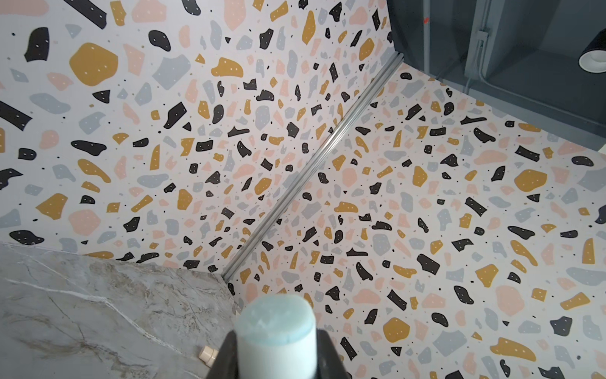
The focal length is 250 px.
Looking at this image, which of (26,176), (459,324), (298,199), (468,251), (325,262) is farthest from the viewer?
(298,199)

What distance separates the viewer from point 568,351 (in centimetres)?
56.6

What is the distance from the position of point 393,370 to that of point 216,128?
2.359 feet

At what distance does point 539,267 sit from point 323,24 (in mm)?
749

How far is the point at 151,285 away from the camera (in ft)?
1.866

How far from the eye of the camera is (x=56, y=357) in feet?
1.052

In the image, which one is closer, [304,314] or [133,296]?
[304,314]

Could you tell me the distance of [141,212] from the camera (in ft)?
1.857

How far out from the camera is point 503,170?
0.736m

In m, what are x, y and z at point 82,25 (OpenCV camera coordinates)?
(-0.325, -0.226, 0.358)

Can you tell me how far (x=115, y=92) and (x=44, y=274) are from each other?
0.321 m

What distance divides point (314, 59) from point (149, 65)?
411mm

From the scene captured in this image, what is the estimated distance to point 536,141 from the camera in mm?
735

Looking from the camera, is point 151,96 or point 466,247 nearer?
point 151,96

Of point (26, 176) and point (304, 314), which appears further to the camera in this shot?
point (26, 176)

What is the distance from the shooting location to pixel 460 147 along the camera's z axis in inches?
31.13

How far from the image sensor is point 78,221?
0.479 m

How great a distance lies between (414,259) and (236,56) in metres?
0.661

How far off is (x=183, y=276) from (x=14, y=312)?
378mm

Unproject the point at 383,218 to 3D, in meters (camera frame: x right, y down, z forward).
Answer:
(0.239, 0.086, 0.792)

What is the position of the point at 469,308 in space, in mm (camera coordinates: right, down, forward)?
(408, 276, 651)

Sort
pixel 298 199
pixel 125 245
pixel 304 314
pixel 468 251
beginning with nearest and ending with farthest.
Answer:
pixel 304 314
pixel 125 245
pixel 468 251
pixel 298 199

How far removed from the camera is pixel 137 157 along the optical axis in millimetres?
503
